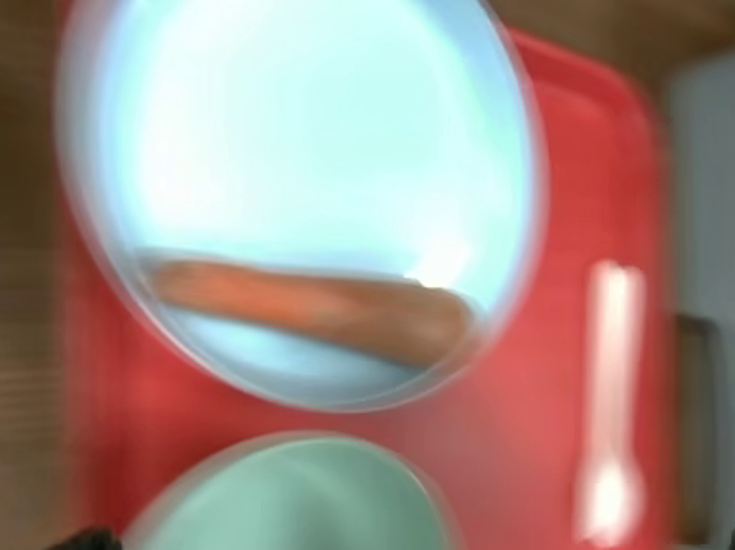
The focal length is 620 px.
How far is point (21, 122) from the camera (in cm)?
19.4
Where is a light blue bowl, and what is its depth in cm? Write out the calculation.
Location: (297, 132)
Edge pixels: (73, 203), (537, 203)
Size in pixels = 537 − 73 = 464 px
Physical size ≈ 18.9 cm
Depth = focal length × physical size / size in pixels = 620 × 18.9 / 464 = 25.3 cm
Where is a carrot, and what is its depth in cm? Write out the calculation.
Location: (398, 320)
Edge pixels: (157, 264), (469, 338)
Size in pixels = √((469 − 157)² + (338 − 264)²) = 321 px
Physical size ≈ 11.6 cm
Depth = focal length × physical size / size in pixels = 620 × 11.6 / 321 = 22.4 cm
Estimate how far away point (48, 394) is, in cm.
19.8
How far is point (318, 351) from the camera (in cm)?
23.5
